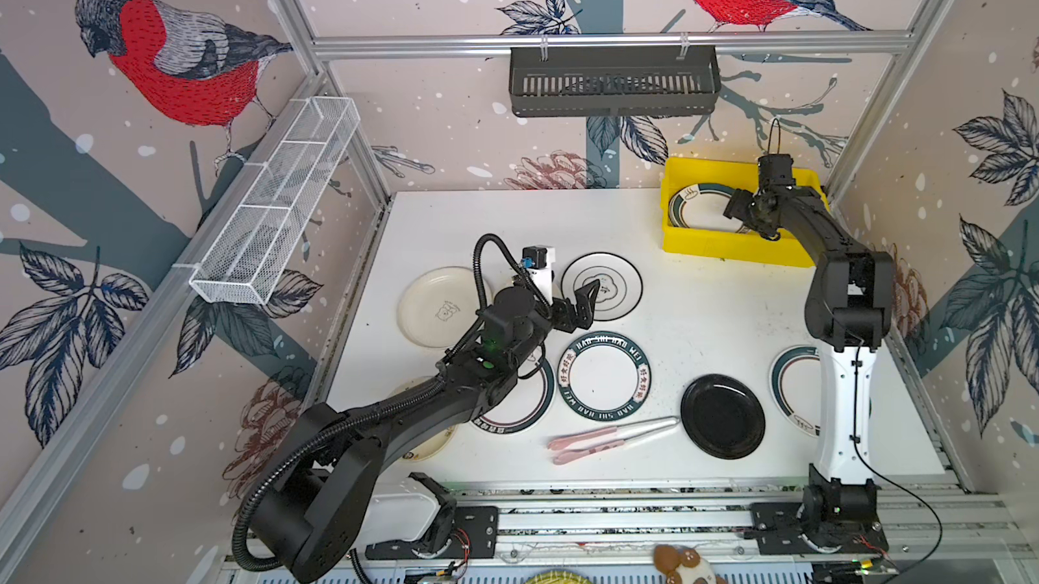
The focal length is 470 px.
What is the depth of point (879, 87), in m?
1.049
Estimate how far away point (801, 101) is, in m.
1.098
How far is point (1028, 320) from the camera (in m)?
0.707
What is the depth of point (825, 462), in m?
0.665
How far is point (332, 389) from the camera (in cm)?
91.0
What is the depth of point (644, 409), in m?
0.873
